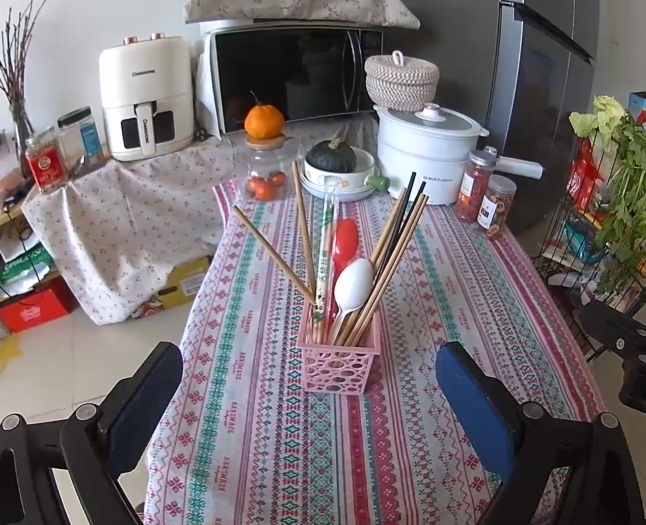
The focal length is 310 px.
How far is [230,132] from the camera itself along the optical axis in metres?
0.667

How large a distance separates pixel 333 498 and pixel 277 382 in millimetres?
156

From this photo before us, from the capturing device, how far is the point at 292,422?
0.316m

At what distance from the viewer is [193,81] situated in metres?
0.675

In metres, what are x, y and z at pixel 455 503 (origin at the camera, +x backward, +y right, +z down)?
(-0.229, 0.138, 0.247)

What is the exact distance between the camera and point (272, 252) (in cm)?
28.4

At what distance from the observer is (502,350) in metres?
0.381

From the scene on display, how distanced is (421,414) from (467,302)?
0.690 ft

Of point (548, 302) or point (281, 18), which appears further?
point (281, 18)

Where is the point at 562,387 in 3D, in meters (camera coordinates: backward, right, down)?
(-0.315, 0.334, 0.174)

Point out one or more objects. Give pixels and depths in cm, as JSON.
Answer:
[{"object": "pink perforated holder", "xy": [340, 364], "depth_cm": 30.4}, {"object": "patterned tablecloth", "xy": [448, 299], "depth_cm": 45.9}, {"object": "red spoon", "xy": [345, 238], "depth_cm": 30.1}, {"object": "white spoon", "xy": [352, 287], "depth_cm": 30.6}]

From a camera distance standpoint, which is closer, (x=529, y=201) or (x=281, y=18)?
(x=281, y=18)

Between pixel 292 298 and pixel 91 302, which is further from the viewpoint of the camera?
pixel 91 302

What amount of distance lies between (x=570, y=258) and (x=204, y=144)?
934mm

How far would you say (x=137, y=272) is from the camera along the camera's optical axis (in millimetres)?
684

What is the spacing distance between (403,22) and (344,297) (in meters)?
0.762

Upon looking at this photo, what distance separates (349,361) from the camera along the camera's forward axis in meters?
0.297

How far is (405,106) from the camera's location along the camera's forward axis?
609 millimetres
